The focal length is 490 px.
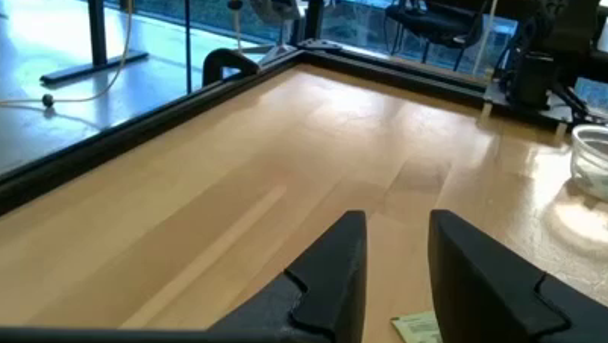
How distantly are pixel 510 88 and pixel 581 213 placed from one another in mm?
278

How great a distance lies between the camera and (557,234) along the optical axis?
1.430 ft

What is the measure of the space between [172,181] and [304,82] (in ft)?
1.064

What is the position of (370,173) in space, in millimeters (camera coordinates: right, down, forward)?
(68, 2, 494)

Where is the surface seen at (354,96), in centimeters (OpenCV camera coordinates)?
(7.1, -10.6, 68.6)

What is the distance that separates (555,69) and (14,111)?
2334mm

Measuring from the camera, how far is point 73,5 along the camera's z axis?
3886 mm

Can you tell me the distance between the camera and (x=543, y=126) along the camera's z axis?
67.4cm

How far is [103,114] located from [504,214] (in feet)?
7.431

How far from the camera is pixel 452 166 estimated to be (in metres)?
0.531

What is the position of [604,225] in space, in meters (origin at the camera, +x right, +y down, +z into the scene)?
(0.293, 0.053, 0.459)

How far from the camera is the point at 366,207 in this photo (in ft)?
1.440

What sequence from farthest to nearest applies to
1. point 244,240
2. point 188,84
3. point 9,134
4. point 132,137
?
point 188,84 > point 9,134 > point 132,137 > point 244,240

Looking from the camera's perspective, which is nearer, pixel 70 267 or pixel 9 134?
pixel 70 267

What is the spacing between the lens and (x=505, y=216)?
0.454 metres

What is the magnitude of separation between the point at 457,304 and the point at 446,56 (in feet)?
7.921

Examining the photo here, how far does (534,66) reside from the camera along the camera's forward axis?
2.187 feet

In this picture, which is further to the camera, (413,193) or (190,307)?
(413,193)

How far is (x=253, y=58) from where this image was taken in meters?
0.734

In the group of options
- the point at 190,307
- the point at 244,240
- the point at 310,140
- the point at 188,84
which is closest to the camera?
the point at 190,307

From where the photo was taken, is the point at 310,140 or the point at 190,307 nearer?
the point at 190,307

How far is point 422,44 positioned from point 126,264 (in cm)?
236.5

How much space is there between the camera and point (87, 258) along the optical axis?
13.49 inches
